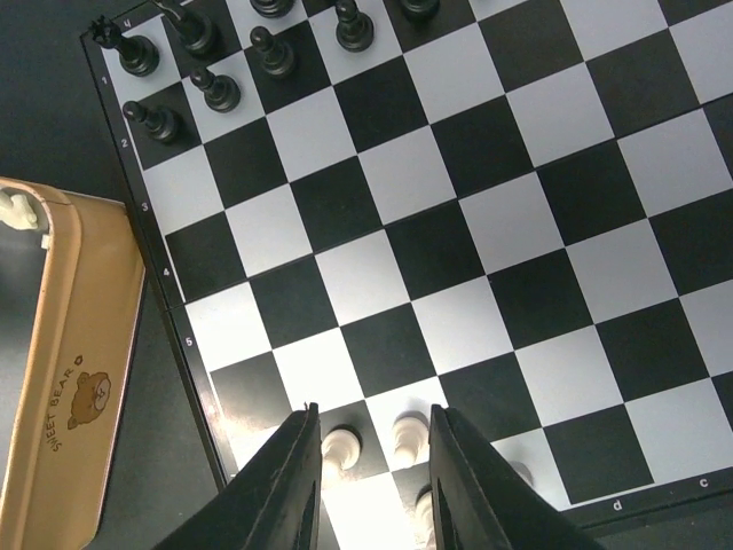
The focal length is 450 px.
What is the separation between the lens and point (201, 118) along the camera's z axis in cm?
19.8

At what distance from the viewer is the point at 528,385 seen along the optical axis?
0.174 m

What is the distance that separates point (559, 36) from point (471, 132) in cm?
4.9

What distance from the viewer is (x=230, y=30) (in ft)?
0.641

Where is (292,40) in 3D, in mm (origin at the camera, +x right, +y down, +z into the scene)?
(-30, -101, 191)

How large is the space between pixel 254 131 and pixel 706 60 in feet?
0.581

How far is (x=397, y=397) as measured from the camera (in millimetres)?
183

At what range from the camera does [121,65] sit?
0.673ft

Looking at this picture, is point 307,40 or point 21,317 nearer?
point 307,40

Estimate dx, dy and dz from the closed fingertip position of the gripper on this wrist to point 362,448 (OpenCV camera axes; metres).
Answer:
(-0.003, 0.038, 0.090)

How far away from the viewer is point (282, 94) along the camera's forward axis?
19.1cm

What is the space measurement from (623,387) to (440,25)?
0.522ft

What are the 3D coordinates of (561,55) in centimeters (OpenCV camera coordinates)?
(7.8, -8.6, 17.2)

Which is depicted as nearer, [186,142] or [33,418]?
[33,418]

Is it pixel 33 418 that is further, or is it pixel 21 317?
pixel 21 317

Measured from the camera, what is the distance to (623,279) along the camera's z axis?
0.553ft

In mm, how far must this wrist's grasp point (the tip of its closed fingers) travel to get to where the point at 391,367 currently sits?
88

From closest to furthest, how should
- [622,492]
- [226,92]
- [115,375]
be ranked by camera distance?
[622,492] → [226,92] → [115,375]

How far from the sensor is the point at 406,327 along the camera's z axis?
0.599 feet

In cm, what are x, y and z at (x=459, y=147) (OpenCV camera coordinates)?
(3.9, -5.2, 17.9)

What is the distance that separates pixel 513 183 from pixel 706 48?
0.275 feet

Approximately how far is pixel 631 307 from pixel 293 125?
15.3 centimetres

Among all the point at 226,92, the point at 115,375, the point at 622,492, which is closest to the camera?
the point at 622,492

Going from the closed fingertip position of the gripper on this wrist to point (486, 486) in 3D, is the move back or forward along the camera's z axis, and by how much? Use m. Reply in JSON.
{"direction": "back", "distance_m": 0.035}

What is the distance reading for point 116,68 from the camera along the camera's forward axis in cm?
20.6

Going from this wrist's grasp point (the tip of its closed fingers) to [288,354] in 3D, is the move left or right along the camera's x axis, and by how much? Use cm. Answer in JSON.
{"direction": "left", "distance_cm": 3.4}

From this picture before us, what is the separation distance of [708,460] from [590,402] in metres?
0.045
